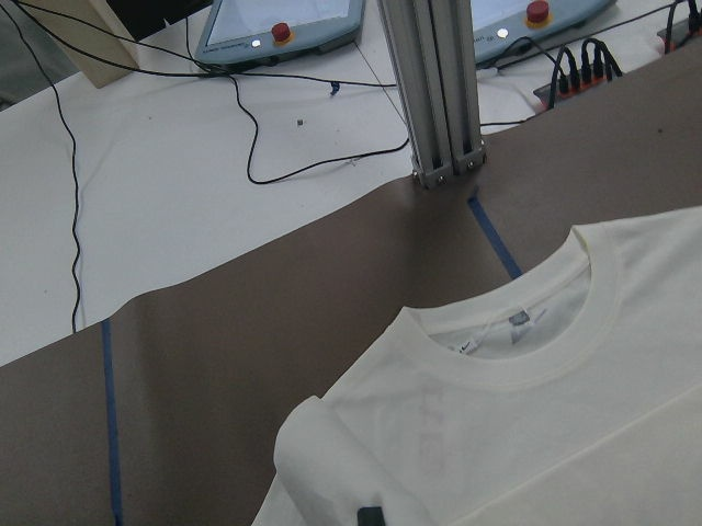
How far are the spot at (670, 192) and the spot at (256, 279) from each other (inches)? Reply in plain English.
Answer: The straight-line distance between the spot at (670, 192) and the spot at (256, 279) is 15.5 inches.
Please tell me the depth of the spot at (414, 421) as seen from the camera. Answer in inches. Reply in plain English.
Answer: In camera coordinates, the spot at (414, 421) has a depth of 16.1 inches.
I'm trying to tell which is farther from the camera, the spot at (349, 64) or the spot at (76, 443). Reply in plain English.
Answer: Of the spot at (349, 64) and the spot at (76, 443), the camera is farther from the spot at (349, 64).
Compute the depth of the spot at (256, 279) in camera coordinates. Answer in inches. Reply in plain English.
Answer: The spot at (256, 279) appears at a camera distance of 20.5 inches.
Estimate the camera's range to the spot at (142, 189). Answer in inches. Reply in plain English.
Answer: The spot at (142, 189) has a depth from the camera of 31.5 inches.
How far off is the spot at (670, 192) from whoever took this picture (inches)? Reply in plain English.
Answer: The camera sees the spot at (670, 192) at a depth of 17.6 inches.
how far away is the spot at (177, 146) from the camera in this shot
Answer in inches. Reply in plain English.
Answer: From the lens, the spot at (177, 146) is about 32.6 inches away.
